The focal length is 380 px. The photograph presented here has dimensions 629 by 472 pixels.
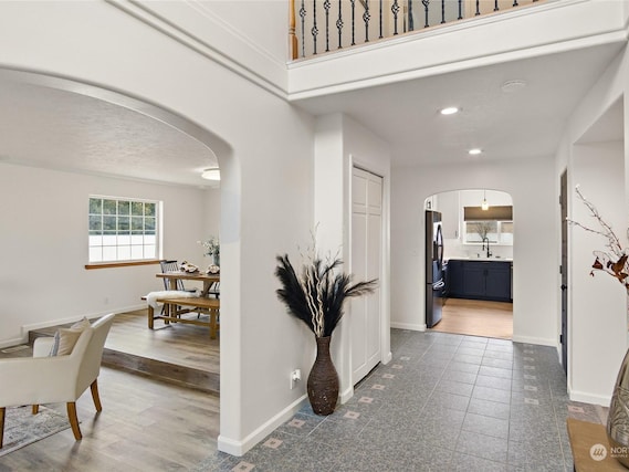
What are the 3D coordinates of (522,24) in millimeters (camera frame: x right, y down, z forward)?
(1290, -1311, 2340)

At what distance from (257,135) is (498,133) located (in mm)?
2723

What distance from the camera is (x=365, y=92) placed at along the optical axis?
115 inches

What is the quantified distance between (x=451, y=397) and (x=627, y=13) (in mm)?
3093

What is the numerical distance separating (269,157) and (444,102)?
1.52 meters

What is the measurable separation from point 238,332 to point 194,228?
20.9 feet

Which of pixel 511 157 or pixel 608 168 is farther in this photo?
pixel 511 157

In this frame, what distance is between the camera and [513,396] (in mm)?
3499

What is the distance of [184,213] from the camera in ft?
27.2

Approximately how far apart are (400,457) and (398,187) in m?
4.35

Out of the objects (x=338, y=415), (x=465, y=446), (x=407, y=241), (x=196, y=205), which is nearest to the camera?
(x=465, y=446)

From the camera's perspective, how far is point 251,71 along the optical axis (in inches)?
107

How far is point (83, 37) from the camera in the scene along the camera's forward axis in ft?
5.56

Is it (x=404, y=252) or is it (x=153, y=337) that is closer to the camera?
(x=153, y=337)

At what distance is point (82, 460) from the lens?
2.66m

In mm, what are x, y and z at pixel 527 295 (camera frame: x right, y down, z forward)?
(2977, 832, 5259)

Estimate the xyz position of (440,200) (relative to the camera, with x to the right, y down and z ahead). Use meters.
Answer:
(3.16, -0.89, 9.46)

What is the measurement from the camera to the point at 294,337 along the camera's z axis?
322 centimetres

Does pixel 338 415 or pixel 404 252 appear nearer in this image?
pixel 338 415

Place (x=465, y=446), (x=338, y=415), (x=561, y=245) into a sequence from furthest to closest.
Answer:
1. (x=561, y=245)
2. (x=338, y=415)
3. (x=465, y=446)

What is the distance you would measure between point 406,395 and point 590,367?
1615 millimetres

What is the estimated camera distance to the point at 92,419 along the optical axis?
3268mm

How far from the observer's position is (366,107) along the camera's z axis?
10.7 feet
